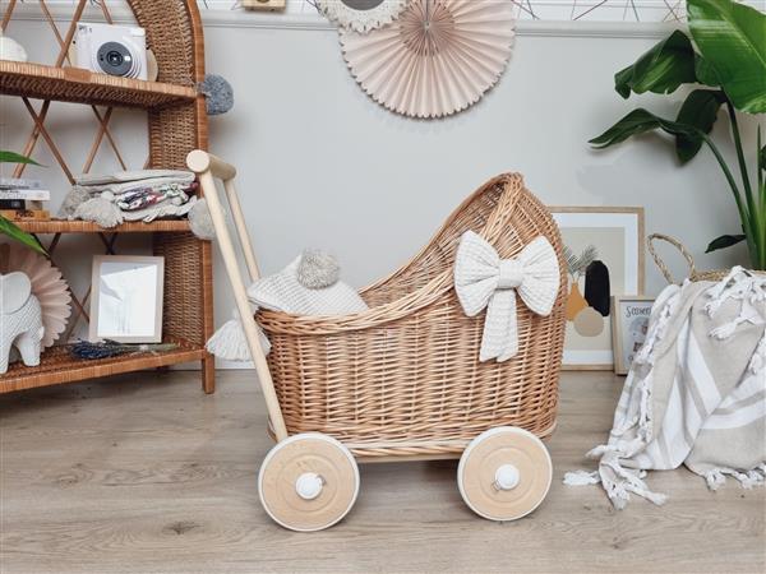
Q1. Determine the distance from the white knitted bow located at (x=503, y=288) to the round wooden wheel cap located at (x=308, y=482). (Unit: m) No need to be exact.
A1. 0.4

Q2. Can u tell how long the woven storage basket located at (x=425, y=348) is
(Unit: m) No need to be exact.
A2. 0.5

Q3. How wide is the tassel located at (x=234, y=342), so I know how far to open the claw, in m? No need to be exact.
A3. 0.1

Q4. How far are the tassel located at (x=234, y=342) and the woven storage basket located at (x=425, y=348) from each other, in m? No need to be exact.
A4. 0.3

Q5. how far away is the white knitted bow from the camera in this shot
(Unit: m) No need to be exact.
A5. 1.4

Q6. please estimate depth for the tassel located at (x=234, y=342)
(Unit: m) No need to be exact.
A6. 1.4

